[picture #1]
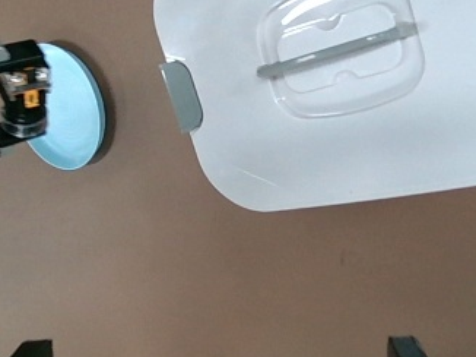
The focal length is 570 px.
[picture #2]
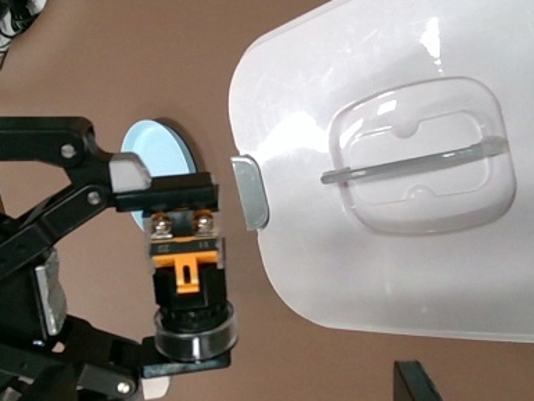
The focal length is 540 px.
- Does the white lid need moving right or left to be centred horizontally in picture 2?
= left
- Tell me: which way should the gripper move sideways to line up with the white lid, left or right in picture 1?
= right
